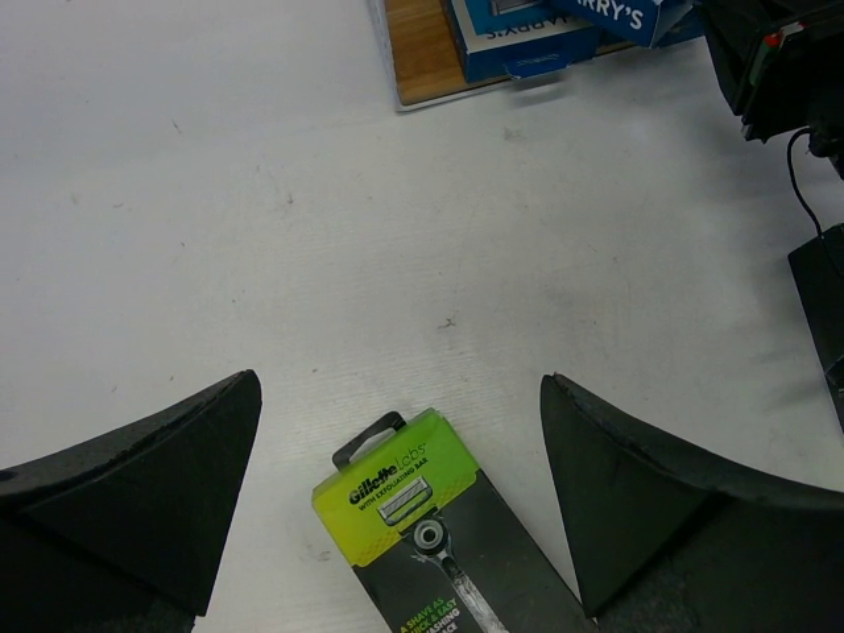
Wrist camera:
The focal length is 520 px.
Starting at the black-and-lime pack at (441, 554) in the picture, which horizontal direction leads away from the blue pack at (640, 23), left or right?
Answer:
left
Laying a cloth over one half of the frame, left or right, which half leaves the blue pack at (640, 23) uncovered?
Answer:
left
